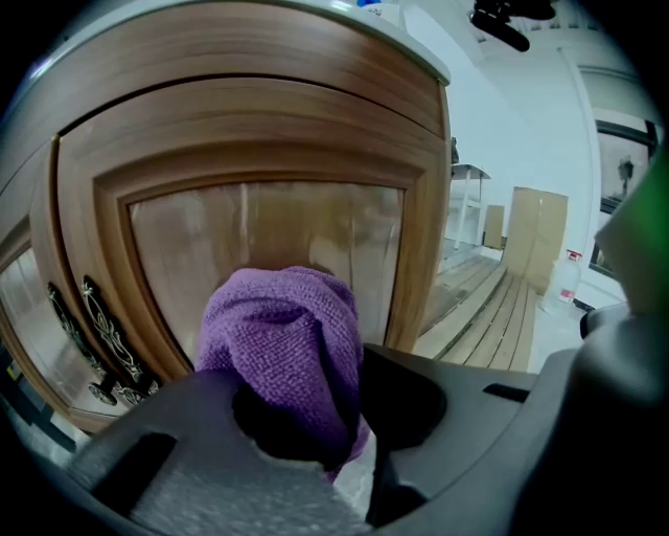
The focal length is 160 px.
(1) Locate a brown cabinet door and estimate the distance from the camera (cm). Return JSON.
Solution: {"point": [210, 225], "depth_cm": 6.3}
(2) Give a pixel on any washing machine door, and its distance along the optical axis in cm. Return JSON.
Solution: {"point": null, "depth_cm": null}
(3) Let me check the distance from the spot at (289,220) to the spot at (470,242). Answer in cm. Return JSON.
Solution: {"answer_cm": 211.9}
